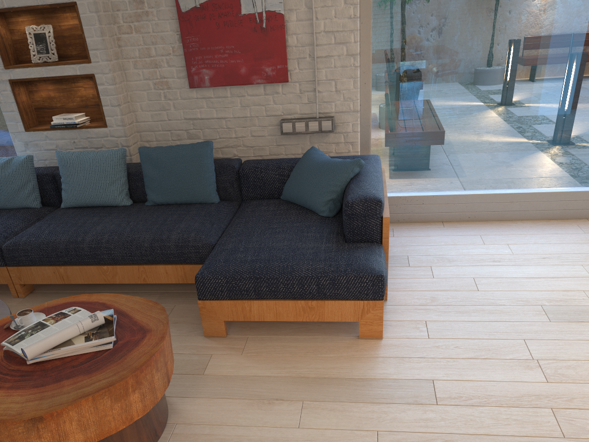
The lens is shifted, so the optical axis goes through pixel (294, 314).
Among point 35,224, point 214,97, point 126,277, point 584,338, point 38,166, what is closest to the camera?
point 584,338

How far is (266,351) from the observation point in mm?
2680

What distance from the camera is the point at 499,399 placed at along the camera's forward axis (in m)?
2.23

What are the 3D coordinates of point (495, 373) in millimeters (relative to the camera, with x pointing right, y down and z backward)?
(957, 282, -2386)

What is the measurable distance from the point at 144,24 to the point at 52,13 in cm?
68

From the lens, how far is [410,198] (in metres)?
4.01

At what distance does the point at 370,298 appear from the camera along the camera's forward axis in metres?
2.58

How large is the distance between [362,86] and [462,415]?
2.57 metres

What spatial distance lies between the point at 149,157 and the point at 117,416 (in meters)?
2.24

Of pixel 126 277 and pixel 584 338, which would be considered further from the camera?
pixel 126 277

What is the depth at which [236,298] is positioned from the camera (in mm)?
2686

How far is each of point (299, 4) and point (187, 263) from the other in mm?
1925

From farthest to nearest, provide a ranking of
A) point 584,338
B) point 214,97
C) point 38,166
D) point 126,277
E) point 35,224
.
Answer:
point 38,166 > point 214,97 > point 35,224 > point 126,277 > point 584,338

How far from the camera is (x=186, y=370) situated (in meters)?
2.58

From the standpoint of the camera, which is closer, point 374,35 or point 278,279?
point 278,279

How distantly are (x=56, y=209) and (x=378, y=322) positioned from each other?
2708 mm

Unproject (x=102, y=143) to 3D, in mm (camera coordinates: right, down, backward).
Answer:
(-1483, -1321, -3876)

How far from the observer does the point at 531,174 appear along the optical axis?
3.86m

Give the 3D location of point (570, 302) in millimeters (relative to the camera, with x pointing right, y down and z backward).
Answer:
(1591, -70, -2887)

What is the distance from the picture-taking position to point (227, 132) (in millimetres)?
3887

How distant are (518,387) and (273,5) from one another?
289 cm

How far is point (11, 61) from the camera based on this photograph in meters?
3.72

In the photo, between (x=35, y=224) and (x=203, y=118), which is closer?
(x=35, y=224)
